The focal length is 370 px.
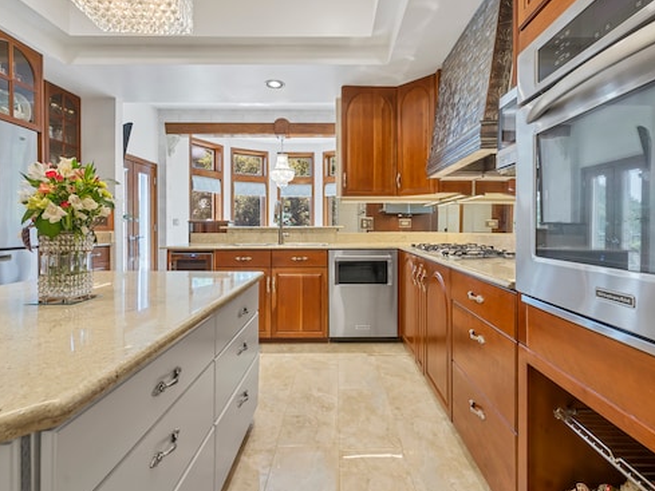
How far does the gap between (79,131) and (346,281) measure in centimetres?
337

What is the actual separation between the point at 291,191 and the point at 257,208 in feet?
2.75

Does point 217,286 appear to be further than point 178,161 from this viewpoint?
No

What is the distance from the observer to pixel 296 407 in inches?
91.8

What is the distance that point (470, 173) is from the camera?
2518 millimetres

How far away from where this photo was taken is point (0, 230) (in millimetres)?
2626

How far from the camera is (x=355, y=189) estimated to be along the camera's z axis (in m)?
3.50

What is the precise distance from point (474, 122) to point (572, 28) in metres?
1.08

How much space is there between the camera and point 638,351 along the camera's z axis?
0.71 metres

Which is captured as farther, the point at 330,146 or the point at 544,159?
the point at 330,146

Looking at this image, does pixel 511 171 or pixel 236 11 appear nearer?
pixel 511 171

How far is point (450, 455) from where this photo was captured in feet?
6.01

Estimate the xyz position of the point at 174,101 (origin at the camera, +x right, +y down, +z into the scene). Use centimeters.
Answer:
(-166, -158, 399)

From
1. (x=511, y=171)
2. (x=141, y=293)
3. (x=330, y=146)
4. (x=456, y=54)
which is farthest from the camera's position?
(x=330, y=146)

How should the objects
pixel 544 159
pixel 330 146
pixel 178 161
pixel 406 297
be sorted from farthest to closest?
pixel 330 146
pixel 178 161
pixel 406 297
pixel 544 159

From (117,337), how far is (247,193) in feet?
24.4

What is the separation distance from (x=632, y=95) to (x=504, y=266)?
1.05m

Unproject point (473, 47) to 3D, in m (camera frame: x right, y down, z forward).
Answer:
(0.89, -1.20, 2.14)

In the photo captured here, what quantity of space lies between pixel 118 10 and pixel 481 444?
2.62 m

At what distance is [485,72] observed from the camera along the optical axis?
189 centimetres

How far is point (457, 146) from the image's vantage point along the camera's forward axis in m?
2.19

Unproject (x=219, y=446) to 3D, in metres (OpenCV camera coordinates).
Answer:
(-0.40, 0.74, 1.41)

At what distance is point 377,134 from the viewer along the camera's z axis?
11.4 feet
